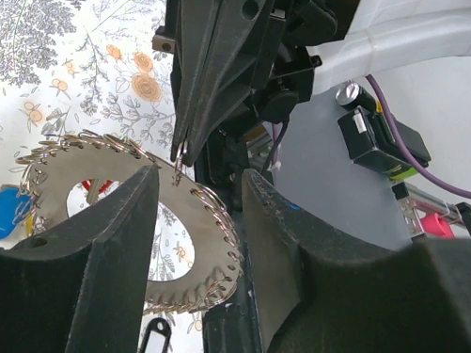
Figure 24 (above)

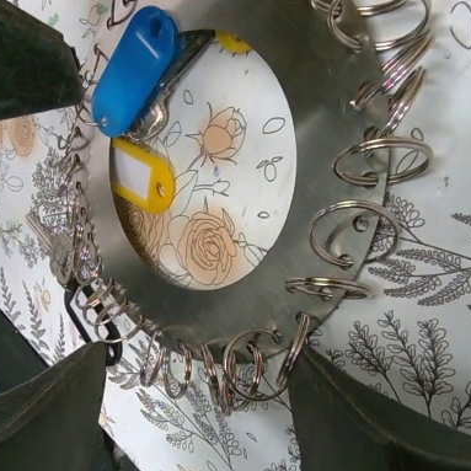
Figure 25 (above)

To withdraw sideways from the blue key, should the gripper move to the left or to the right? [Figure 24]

right

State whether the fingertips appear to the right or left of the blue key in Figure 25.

right

